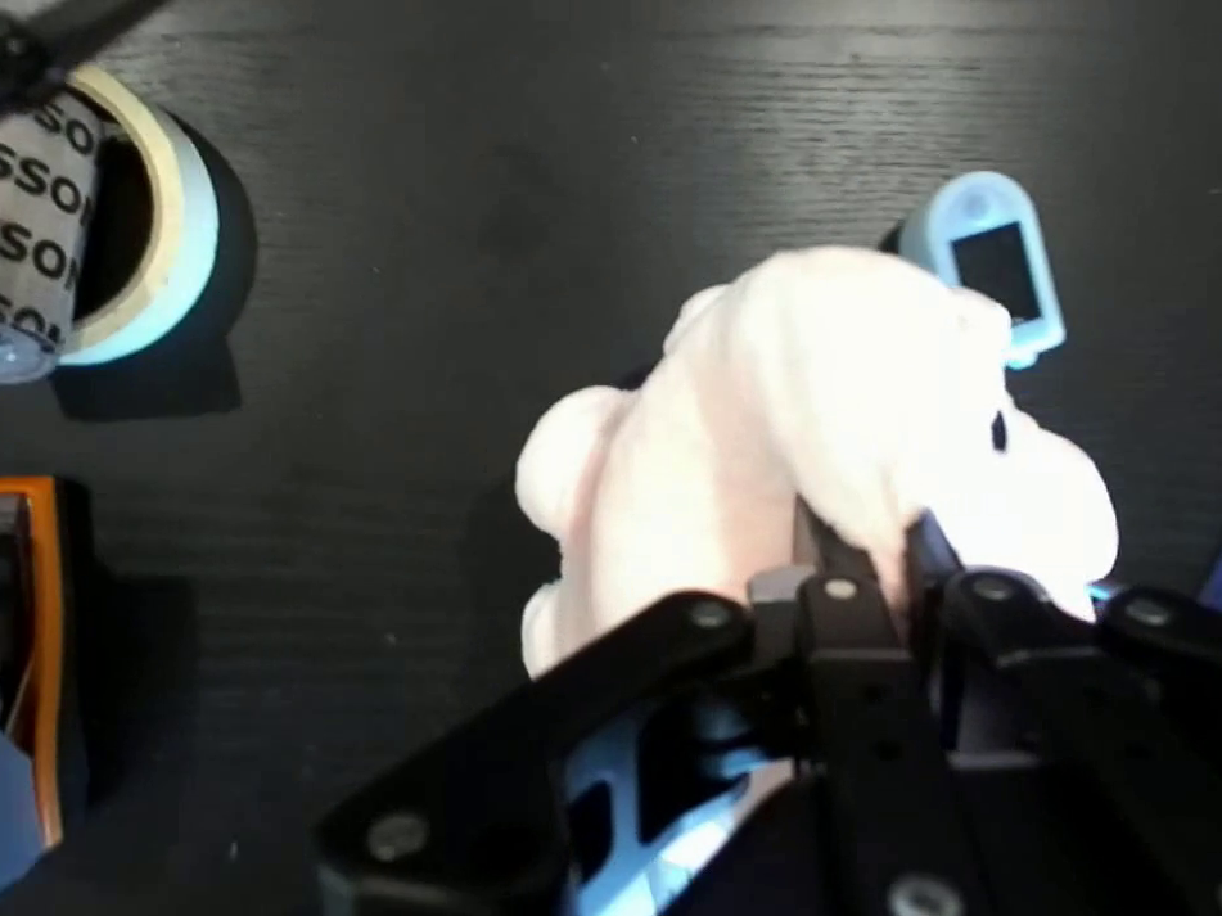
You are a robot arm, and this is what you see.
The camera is 0.324 m above the table.
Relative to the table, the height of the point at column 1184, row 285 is 0.000 m.
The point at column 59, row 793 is 0.021 m above the table.
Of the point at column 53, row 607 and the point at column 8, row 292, the point at column 8, row 292 is higher.
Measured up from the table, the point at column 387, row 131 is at 0.000 m.
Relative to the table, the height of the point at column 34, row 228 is 0.052 m.
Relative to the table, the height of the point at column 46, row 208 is 0.048 m.
